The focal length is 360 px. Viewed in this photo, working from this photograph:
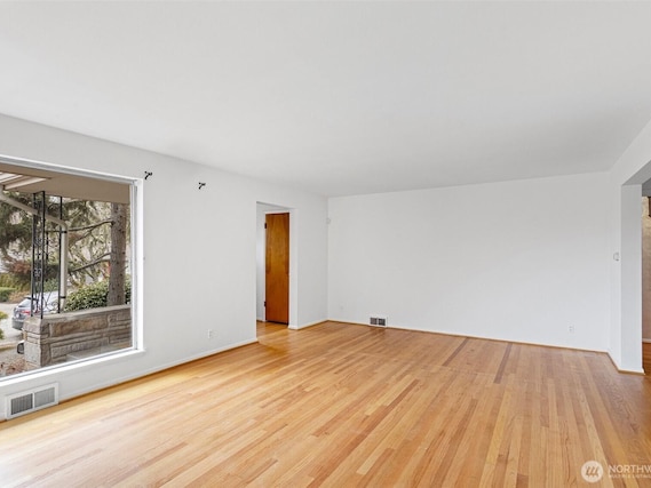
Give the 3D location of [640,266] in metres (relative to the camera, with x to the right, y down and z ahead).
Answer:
(3.61, 0.26, 4.15)

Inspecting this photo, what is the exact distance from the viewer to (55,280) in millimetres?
3370

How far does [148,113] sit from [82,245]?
1665mm

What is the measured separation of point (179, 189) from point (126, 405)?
237 cm

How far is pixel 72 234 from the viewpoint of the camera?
3510mm

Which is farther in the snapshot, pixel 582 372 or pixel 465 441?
pixel 582 372

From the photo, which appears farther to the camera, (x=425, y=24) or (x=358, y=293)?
(x=358, y=293)

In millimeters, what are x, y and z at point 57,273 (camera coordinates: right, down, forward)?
(-2572, 286, 3390)

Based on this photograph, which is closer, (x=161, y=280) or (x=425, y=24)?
(x=425, y=24)

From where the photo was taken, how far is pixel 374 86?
2.38 metres

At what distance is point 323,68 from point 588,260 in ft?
15.9

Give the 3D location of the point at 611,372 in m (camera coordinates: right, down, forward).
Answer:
(3.27, 1.47, 4.14)

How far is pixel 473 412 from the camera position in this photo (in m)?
3.07

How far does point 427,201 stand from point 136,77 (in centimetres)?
499

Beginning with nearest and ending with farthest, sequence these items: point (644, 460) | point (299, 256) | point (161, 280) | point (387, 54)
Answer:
point (387, 54), point (644, 460), point (161, 280), point (299, 256)

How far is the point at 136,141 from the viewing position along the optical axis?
11.6 ft

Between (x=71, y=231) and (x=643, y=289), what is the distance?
7.86 m

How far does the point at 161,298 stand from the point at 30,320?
1.17 meters

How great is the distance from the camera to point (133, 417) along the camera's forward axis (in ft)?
9.45

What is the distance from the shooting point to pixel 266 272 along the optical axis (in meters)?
7.08

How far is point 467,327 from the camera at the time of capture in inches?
230

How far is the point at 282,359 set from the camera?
177 inches

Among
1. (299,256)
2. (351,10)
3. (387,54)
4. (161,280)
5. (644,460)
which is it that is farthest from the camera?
(299,256)
